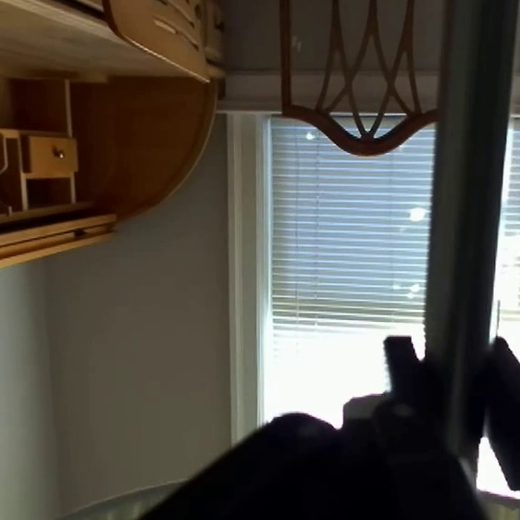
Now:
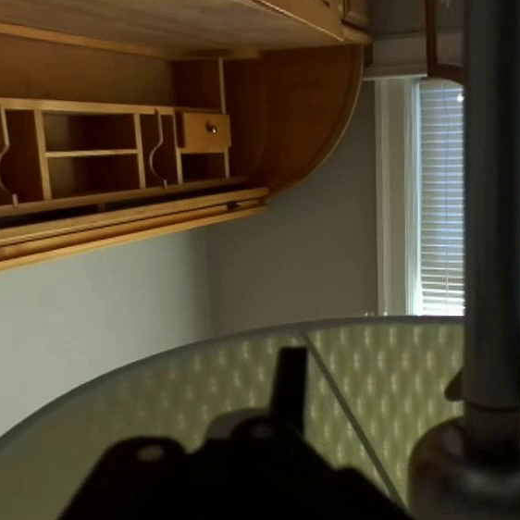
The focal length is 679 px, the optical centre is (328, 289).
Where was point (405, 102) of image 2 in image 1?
[257, 136]
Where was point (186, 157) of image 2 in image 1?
[31, 183]
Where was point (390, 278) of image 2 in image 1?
[241, 306]
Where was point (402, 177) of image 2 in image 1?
[254, 208]
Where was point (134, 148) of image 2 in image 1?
out of view
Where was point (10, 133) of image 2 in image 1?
out of view
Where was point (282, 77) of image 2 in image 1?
[133, 103]
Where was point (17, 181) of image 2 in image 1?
out of view
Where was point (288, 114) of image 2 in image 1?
[138, 140]
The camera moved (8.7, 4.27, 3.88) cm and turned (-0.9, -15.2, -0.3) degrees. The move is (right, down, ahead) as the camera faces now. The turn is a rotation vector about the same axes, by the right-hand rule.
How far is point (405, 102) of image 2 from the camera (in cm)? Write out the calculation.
Same point in image 1: (257, 136)
Lens distortion: small
Without the rotation = (257, 136) rotated by (0.9, 15.2, 0.3) degrees = (439, 124)
Disparity in x = 439 − 405 = 34 px
Pixels from centre = 439 − 328 = 111 px
Depth = (focal length × move right − pixels from centre × move ahead) ÷ disparity = (679 × 8.7 − 111 × 3.88) ÷ 34 = (5907.3 − 430.68) ÷ 34 = 5476.62 ÷ 34 = 161.1 cm
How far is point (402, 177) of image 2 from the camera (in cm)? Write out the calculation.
Same point in image 1: (254, 208)
Lens distortion: small
Without the rotation = (254, 208) rotated by (0.9, 15.2, 0.3) degrees = (436, 197)
Disparity in x = 436 − 402 = 34 px
Pixels from centre = 436 − 328 = 108 px
Depth = (focal length × move right − pixels from centre × move ahead) ÷ disparity = (679 × 8.7 − 108 × 3.88) ÷ 34 = (5907.3 − 419.04) ÷ 34 = 5488.26 ÷ 34 = 161.4 cm
